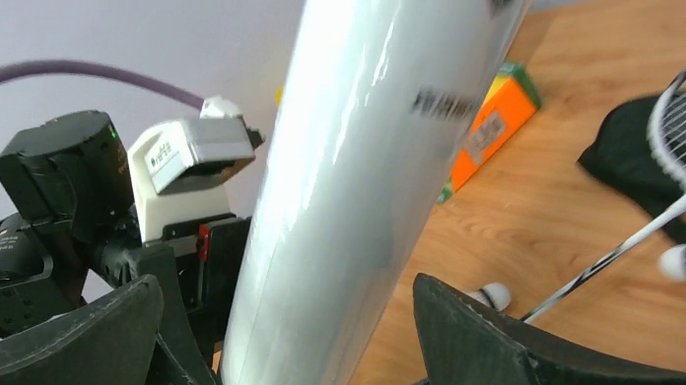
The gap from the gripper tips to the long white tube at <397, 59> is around 82 mm.
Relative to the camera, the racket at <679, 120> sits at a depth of 351 mm.
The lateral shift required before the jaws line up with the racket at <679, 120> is 334 mm to the right.
